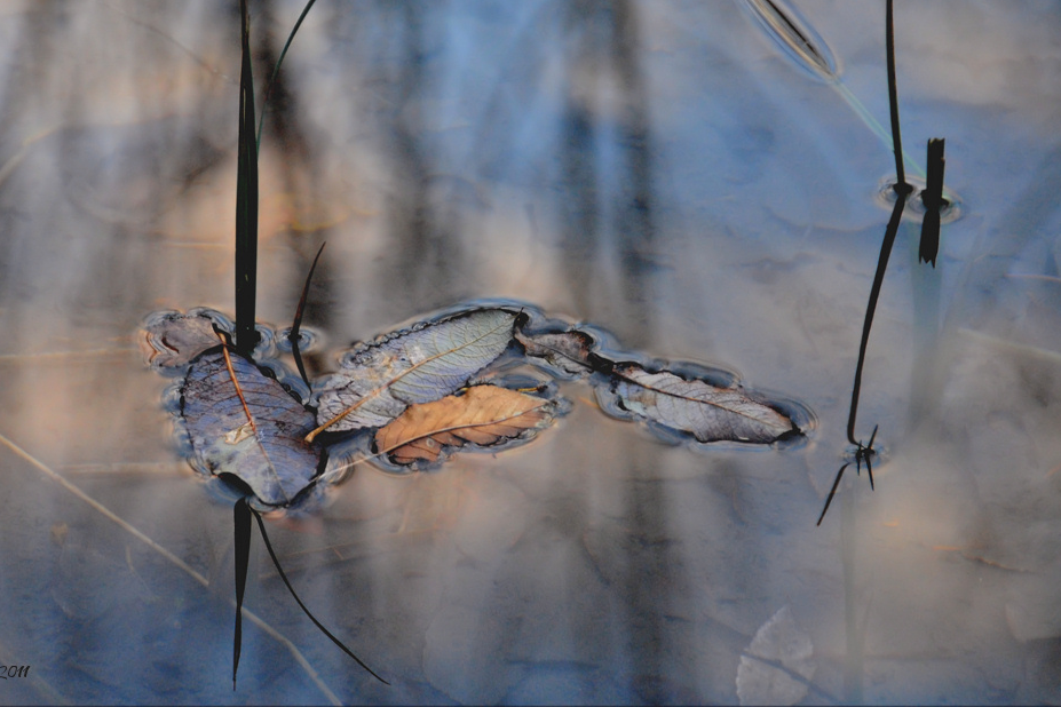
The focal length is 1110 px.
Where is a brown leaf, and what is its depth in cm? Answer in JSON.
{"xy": [462, 422], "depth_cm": 38.9}
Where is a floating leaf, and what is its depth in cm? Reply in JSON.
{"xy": [412, 366], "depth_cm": 40.8}
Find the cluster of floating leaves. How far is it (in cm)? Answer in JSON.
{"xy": [430, 395], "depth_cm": 39.9}
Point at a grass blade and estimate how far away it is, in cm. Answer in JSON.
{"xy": [245, 187], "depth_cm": 38.7}
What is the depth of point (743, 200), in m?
0.477
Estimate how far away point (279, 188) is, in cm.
48.6
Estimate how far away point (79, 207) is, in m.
0.478
